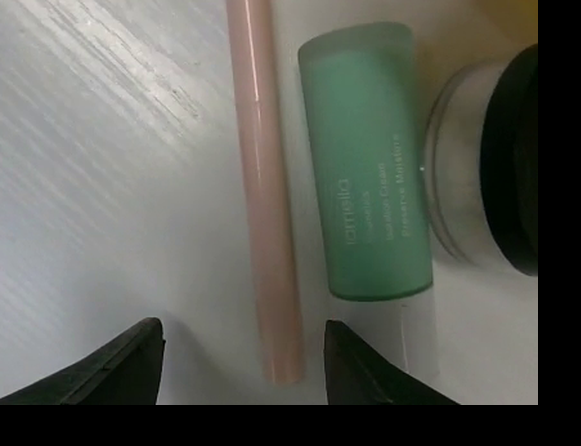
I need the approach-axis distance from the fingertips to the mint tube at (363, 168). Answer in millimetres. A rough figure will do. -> 24
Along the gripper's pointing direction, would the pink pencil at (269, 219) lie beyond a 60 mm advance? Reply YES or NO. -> NO
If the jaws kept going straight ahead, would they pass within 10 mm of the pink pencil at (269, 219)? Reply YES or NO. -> NO
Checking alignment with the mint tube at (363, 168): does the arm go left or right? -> right
